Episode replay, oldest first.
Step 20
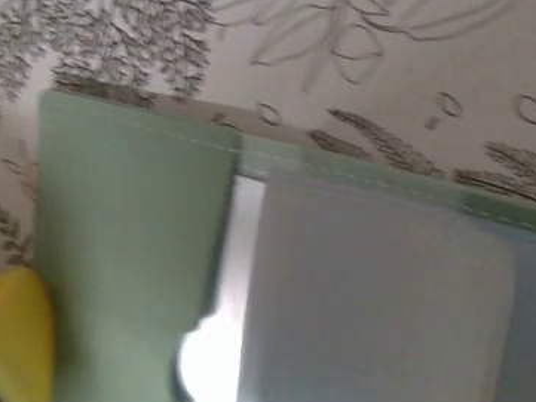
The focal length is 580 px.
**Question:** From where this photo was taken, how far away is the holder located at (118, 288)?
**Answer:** 13.9 cm

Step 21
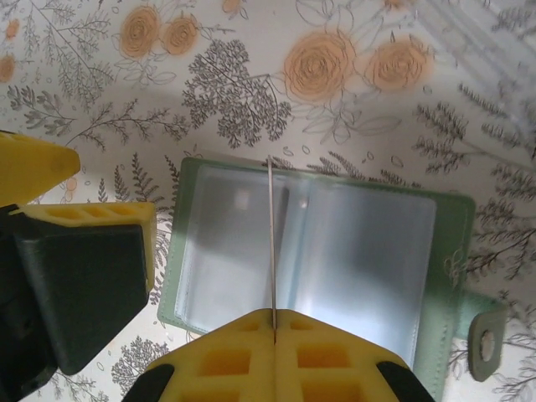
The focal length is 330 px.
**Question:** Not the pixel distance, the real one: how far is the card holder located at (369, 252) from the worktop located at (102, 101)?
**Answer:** 22.7 cm

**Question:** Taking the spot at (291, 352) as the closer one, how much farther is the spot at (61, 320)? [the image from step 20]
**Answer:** 5.3 cm

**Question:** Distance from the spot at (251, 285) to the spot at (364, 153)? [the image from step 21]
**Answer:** 9.5 cm

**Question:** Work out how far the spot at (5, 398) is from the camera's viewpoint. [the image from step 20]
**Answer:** 11.7 cm

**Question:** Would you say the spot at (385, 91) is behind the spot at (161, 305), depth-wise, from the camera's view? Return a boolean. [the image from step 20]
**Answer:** false

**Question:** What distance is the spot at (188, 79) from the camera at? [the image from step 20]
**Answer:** 12.5 cm

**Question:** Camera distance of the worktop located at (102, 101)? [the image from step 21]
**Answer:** 25.3 cm

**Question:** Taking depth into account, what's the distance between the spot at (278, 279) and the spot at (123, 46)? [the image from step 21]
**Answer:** 21.0 cm

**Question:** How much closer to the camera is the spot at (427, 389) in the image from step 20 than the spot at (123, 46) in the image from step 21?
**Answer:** 16.1 cm

